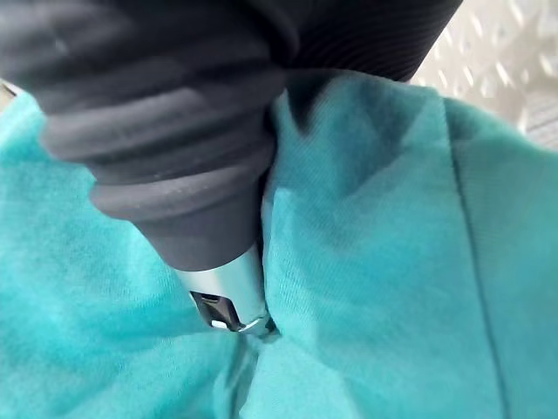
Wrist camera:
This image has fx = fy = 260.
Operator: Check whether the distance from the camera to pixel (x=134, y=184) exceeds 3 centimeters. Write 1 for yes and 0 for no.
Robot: 1
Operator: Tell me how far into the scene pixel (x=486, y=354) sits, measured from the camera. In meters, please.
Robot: ~0.073 meters
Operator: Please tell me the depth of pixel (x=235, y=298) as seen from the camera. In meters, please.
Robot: ~0.080 meters
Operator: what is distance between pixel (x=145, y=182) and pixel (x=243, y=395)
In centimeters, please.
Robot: ~8.6 centimeters
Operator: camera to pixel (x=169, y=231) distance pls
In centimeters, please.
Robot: ~6.5 centimeters
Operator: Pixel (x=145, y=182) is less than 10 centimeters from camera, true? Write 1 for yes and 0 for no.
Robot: 1
